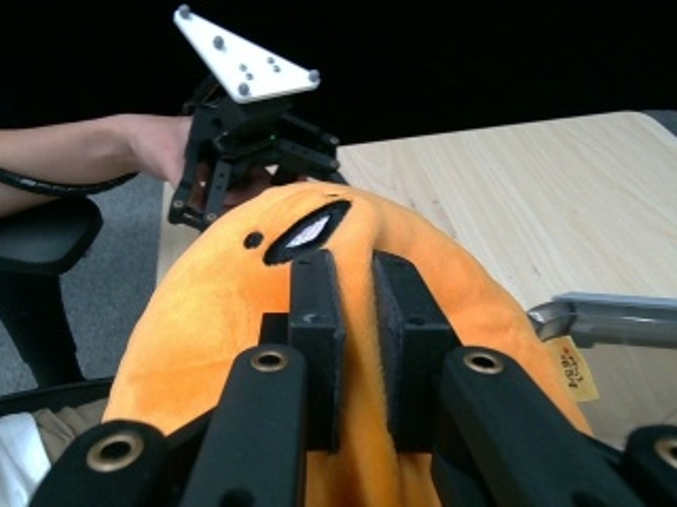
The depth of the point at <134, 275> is 126.7 cm.
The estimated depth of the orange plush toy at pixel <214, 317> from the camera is 9.5 cm.
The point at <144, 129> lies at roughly 34.8 cm from the camera.
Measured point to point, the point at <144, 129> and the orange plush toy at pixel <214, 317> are 30.3 cm apart.
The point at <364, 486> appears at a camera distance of 7.5 cm.
